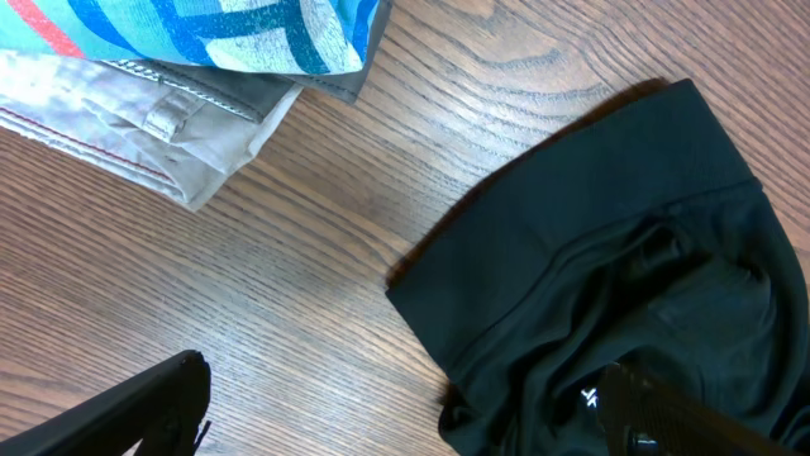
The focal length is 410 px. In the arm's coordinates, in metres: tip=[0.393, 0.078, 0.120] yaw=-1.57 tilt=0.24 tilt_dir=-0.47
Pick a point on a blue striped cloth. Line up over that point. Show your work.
Blue striped cloth: at (291, 37)
Spot straight below the gripper: (378, 235)
Error right in the picture ≈ -0.027 m
Error up in the picture ≈ 0.080 m
Picture right, in the arm's axes = (cos(yaw), sin(yaw)) = (cos(-1.57), sin(-1.57)) = (0.001, -1.000)
Picture up, in the arm's axes = (-sin(yaw), cos(yaw)) = (1.000, 0.001)
Move = error right × picture right + error up × picture up = -0.027 × (0.001, -1.000) + 0.080 × (1.000, 0.001) = (0.080, 0.027) m
Target = tip + move = (0.393, 0.078) + (0.080, 0.027) = (0.473, 0.105) m
Length of the move = √(0.080² + 0.027²) = 0.084 m
Lined up before the move (within 0.02 m)? 0.084 ≥ 0.02, so no
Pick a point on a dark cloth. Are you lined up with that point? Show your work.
Dark cloth: at (614, 259)
Spot straight below the gripper: (378, 235)
Error right in the picture ≈ 0.121 m
Error up in the picture ≈ -0.009 m
Picture right, in the arm's axes = (cos(yaw), sin(yaw)) = (cos(-1.57), sin(-1.57)) = (0.001, -1.000)
Picture up, in the arm's axes = (-sin(yaw), cos(yaw)) = (1.000, 0.001)
Move = error right × picture right + error up × picture up = 0.121 × (0.001, -1.000) + (-0.009) × (1.000, 0.001) = (-0.009, -0.121) m
Target = tip + move = (0.393, 0.078) + (-0.009, -0.121) = (0.384, -0.043) m
Length of the move = √((-0.009)² + (-0.121)²) = 0.121 m
Lined up (within 0.02 m)? 0.121 ≥ 0.02, so no
